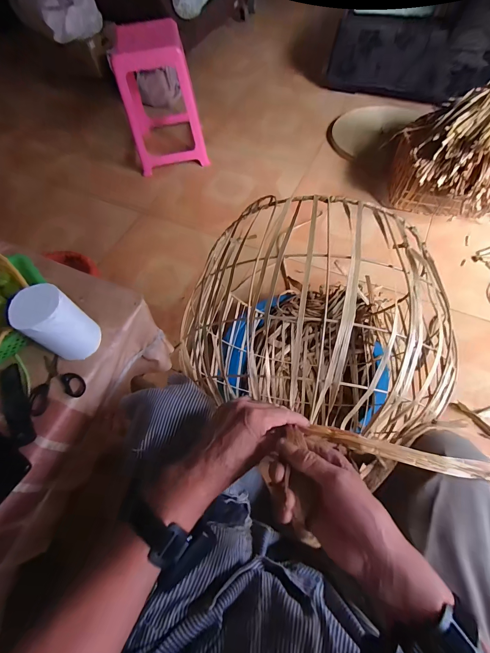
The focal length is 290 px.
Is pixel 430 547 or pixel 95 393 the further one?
pixel 95 393

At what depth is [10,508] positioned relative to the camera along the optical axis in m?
0.44

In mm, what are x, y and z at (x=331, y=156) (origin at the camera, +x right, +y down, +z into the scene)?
(414, -818, 1407)

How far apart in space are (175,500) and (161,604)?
0.14 m

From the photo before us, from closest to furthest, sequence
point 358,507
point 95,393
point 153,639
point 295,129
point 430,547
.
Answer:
point 358,507, point 153,639, point 430,547, point 95,393, point 295,129

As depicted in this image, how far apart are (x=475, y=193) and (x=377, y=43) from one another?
44.35 inches

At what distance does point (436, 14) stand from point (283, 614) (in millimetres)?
2188

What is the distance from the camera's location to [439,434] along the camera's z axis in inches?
16.77

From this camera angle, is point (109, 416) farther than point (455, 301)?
No

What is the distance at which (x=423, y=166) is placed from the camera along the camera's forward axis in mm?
1047

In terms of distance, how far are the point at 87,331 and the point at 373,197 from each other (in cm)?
126.8

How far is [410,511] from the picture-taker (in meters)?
0.37

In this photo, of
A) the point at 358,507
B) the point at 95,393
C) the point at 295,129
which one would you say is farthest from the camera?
the point at 295,129

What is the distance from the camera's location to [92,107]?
6.158 ft

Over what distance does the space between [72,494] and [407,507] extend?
2.003ft

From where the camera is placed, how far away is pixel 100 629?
0.25 meters

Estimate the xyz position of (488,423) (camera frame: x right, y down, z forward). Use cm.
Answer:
(71.5, 28.6, 86.2)

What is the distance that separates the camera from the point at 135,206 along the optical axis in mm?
1307

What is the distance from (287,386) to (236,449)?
56.6 centimetres

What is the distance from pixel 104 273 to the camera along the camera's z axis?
1.09m

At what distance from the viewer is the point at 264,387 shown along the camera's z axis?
883 mm

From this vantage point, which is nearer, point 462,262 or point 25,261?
point 25,261

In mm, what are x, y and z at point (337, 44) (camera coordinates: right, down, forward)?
(507, -1557, 1615)
